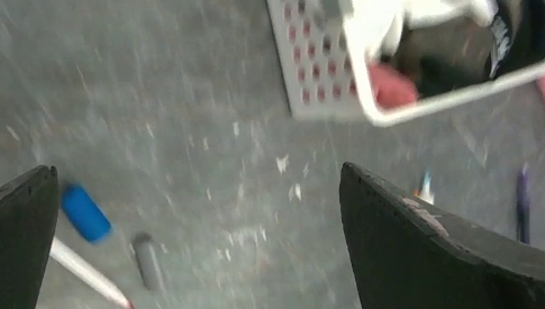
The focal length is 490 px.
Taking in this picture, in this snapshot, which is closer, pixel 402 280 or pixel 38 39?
pixel 402 280

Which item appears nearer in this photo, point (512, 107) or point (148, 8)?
point (148, 8)

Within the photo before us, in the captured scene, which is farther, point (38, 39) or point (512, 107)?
point (512, 107)

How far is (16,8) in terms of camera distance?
0.799ft

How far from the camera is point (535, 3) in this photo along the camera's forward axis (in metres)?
0.450

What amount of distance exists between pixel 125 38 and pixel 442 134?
1.017ft

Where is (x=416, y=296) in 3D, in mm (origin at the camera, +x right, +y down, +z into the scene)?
(27, 27, 102)

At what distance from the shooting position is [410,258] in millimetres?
104

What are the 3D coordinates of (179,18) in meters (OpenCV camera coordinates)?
(-0.061, -0.088, 0.305)

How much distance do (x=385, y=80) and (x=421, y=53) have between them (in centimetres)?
3.4

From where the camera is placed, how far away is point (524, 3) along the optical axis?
0.437 m

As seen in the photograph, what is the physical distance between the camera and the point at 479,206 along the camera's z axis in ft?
1.646

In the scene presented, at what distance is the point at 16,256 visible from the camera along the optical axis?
10.9 cm

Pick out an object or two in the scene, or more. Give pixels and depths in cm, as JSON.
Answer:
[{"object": "loose pen", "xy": [84, 270], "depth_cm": 26.0}, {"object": "small grey cap", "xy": [145, 260], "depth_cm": 28.9}, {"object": "blue cap", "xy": [84, 214], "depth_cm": 25.6}]

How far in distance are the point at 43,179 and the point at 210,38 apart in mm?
211

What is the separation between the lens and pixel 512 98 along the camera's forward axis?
1.792ft

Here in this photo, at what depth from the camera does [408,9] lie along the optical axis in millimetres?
318

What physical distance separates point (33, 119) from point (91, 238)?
73 mm
